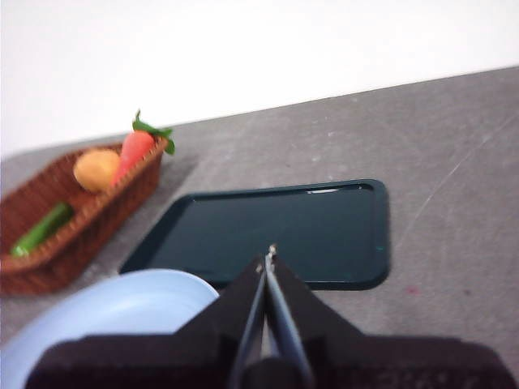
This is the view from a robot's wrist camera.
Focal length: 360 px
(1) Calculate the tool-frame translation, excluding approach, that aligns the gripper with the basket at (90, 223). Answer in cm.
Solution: 18.8 centimetres to the left, 9.9 centimetres down.
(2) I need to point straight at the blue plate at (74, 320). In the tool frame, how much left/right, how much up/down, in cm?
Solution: 17.1 centimetres to the left, 15.1 centimetres down.
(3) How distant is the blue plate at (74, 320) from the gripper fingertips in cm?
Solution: 27.8 centimetres.
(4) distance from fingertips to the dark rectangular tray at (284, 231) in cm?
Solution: 25.4 centimetres.
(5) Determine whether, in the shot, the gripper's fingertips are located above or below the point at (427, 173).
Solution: Below.
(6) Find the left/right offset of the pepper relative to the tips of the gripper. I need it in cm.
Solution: 26.0 centimetres to the left.
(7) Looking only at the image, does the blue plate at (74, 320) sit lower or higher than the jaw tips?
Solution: Lower.
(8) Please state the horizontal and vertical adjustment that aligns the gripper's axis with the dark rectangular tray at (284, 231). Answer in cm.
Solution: 1.8 centimetres to the right, 10.1 centimetres down.
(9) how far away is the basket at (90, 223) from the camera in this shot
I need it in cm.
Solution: 39.2 centimetres.
